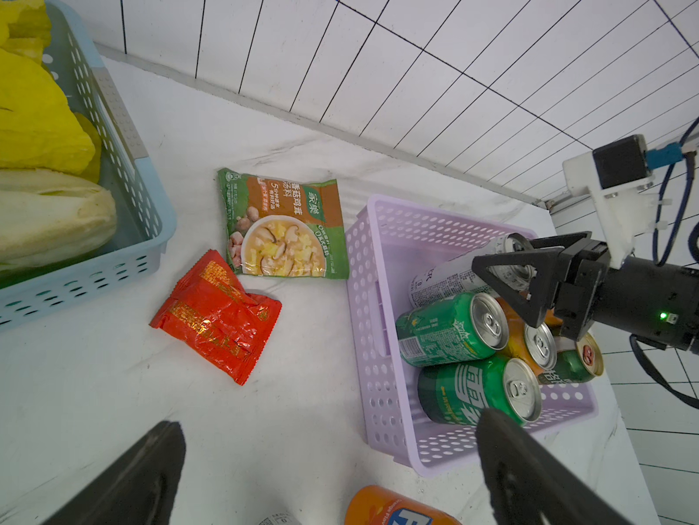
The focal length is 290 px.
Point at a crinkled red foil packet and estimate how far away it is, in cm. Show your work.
Pixel: (209, 314)
Endpoints: (177, 284), (265, 343)
Size in the image = sqrt((265 - 177)**2 + (343 - 284)**2) = 106 px
Real size ~ 9.8 cm
Distance from the camera = focal length * real size / size in the image = 290 * 9.8 / 106 = 26.8 cm
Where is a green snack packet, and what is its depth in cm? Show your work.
Pixel: (285, 232)
Endpoints: (227, 221), (343, 226)
Size in the image = sqrt((343 - 227)**2 + (226 - 221)**2) = 116 px
Real size ~ 14.2 cm
Distance from the camera = focal length * real size / size in the image = 290 * 14.2 / 116 = 35.5 cm
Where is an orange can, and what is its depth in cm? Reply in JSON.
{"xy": [378, 505], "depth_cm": 25.5}
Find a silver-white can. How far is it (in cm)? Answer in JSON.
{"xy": [451, 279], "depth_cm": 34.1}
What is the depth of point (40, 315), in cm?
22.1
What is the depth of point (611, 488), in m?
0.490
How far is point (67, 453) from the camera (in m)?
0.212
